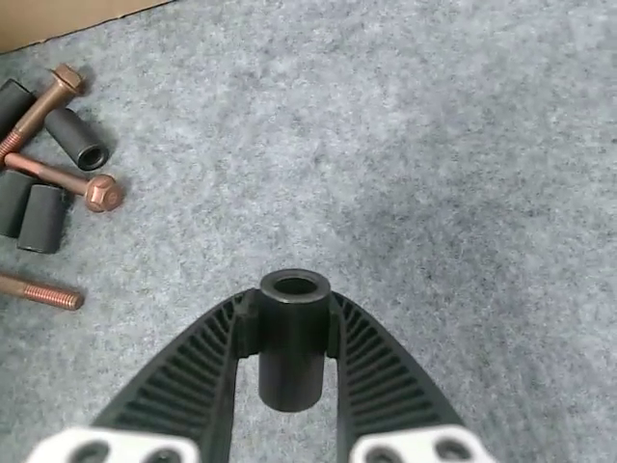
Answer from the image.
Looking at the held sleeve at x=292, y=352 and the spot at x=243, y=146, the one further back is the spot at x=243, y=146.
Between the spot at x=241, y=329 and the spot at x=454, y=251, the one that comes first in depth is the spot at x=241, y=329.
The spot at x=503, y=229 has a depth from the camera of 21.1 centimeters.
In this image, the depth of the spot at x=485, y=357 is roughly 19.9 centimeters.
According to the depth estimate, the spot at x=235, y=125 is 24.1 centimeters from the camera.
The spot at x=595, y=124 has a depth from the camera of 21.7 centimeters.
